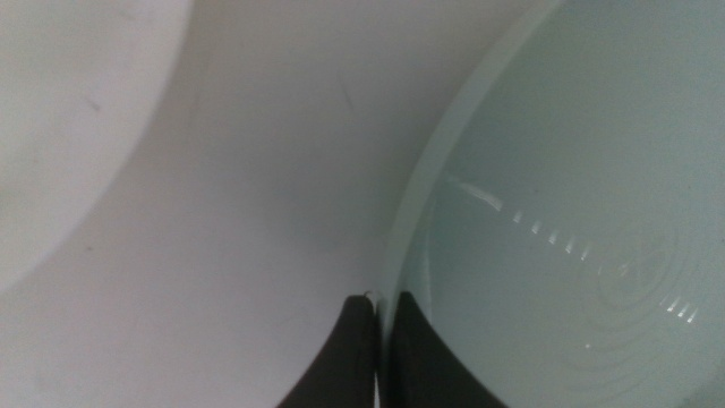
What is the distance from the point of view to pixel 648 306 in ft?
0.51

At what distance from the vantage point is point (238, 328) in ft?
0.44

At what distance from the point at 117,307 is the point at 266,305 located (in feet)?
0.12

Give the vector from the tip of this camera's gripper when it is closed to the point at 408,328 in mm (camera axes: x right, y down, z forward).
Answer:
(4, -5, -21)

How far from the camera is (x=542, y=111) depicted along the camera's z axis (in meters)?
0.13

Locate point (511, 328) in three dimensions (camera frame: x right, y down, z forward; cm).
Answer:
(4.0, 3.4, 14.5)

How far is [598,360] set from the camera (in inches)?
6.22

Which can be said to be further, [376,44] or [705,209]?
[705,209]

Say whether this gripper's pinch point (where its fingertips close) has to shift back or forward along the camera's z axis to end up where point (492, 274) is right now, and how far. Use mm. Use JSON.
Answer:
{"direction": "forward", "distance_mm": 19}

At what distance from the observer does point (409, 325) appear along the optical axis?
0.10 metres

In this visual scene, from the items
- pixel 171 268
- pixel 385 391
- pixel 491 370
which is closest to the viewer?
pixel 385 391

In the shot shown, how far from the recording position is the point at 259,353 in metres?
0.14

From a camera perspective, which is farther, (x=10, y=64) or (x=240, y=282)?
(x=240, y=282)

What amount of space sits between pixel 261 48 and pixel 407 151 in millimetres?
44

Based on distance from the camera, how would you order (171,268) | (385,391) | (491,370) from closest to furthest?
(385,391) → (171,268) → (491,370)

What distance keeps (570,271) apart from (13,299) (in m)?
0.14

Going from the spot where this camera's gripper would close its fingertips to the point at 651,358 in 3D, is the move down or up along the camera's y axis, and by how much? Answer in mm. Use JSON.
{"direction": "down", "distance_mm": 20}

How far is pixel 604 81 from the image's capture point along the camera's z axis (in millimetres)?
131

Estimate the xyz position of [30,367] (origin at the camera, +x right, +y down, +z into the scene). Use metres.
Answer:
(-0.080, 0.038, 0.122)

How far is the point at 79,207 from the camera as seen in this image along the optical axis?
0.12 m

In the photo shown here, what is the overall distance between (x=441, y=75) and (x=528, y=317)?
72mm

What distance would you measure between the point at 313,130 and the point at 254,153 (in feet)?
0.05

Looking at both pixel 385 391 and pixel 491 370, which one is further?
pixel 491 370

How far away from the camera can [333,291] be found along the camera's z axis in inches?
5.47

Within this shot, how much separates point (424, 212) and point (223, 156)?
0.05 metres

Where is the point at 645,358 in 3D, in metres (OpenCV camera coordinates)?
(0.088, 0.048, 0.164)

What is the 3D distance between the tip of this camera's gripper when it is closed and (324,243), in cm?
2.9
